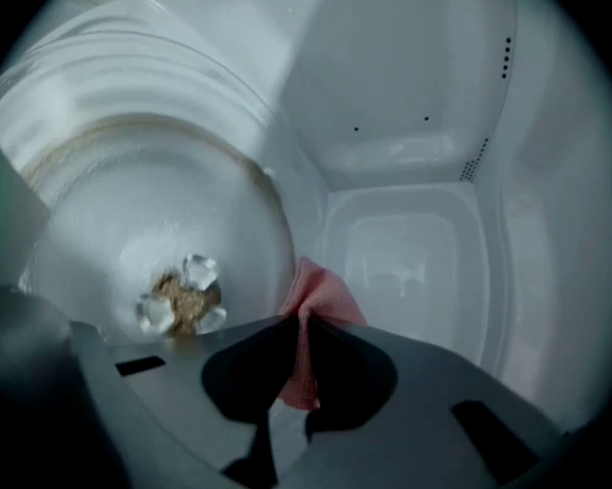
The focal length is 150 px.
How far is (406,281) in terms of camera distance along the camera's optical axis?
0.14m

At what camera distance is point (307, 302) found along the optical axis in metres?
0.11

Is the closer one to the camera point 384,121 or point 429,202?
point 384,121

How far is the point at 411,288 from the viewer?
13.6cm

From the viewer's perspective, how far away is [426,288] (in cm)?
12.9

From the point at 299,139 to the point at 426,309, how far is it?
0.20 meters

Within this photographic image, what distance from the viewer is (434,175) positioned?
0.12 metres

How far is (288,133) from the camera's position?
111 millimetres

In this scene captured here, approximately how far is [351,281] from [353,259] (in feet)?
0.08

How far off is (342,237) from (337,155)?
92 millimetres

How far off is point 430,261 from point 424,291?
0.03 meters

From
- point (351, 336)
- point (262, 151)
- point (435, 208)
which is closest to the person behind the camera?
point (351, 336)

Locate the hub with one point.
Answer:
(177,295)

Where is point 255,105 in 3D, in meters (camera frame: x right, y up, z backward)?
(-0.034, 0.095, -0.080)

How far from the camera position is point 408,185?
0.476ft

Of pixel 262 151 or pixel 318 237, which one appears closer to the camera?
pixel 262 151

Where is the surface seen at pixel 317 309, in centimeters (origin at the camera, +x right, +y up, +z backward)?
(0.9, -4.9, -11.0)

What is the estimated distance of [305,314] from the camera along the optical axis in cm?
10.5
